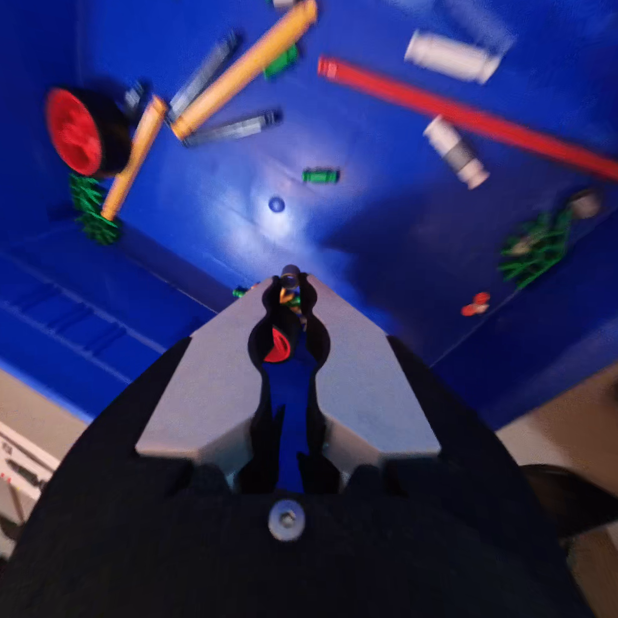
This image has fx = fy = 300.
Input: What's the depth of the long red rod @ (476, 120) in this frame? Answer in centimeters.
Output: 12.6 centimeters
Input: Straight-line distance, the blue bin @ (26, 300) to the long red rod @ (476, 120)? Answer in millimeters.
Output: 238 millimeters
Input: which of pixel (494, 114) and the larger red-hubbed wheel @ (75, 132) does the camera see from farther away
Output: The larger red-hubbed wheel @ (75, 132)
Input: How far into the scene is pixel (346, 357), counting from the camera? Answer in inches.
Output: 3.5 inches
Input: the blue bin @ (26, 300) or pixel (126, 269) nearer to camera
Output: The blue bin @ (26, 300)
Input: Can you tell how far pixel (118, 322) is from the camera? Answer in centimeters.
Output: 17.6 centimeters
